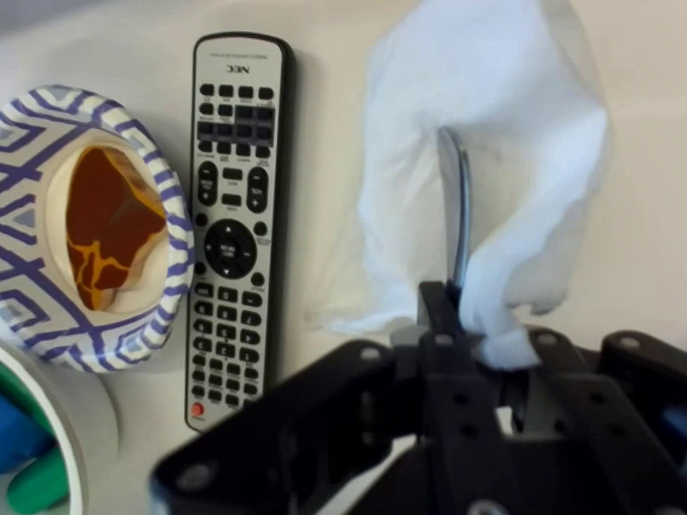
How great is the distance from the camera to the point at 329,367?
0.11 metres

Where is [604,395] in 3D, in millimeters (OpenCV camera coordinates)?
(48, 25, 95)

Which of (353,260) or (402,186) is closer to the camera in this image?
(402,186)

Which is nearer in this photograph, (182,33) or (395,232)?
(395,232)

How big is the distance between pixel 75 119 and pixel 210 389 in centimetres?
16.1

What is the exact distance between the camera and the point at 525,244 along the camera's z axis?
0.474 feet

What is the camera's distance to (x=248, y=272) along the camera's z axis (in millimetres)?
263

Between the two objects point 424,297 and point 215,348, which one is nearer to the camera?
point 424,297

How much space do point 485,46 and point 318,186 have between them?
0.415 feet

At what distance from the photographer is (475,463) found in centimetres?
7.7

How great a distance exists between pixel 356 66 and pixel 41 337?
231 millimetres

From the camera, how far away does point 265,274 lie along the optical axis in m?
0.26

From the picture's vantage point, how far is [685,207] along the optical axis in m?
0.20

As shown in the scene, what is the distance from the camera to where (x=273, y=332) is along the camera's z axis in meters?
0.28

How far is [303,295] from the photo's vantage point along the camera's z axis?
27.0cm

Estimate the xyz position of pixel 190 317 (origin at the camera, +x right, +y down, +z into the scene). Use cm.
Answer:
(-8.2, 3.3, 28.3)

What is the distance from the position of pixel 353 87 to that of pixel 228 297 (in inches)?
4.75
